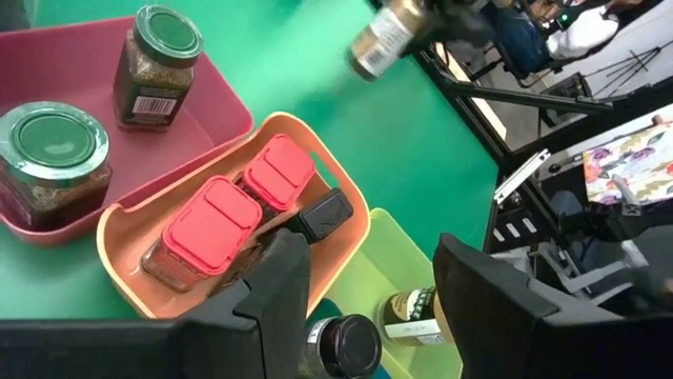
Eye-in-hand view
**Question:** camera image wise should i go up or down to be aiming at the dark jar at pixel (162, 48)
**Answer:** up

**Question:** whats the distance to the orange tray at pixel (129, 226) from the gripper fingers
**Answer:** roughly 21.6 centimetres

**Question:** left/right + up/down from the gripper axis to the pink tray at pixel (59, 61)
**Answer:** left: 22.2 centimetres, up: 6.2 centimetres

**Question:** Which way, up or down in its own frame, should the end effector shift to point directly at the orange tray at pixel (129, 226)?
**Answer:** down

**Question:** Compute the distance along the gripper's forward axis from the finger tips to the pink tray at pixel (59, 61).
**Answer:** roughly 17.5 centimetres

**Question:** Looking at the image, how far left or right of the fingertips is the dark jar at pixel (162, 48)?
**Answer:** left: 13.1 centimetres

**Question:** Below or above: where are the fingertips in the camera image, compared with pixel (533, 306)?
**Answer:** above

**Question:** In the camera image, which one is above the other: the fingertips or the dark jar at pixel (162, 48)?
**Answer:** the dark jar at pixel (162, 48)

